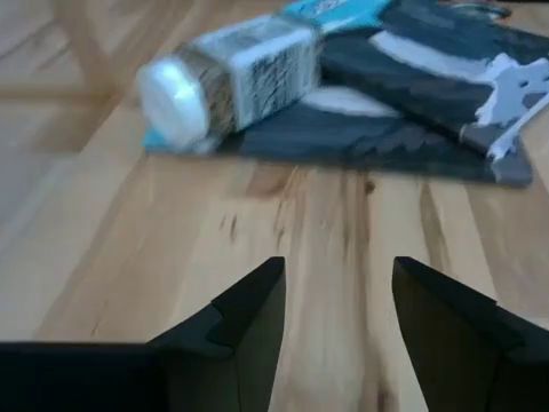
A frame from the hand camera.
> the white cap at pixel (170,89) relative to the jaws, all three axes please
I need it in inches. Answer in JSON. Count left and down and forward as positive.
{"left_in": 2.7, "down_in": -1.9, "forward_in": 3.5}
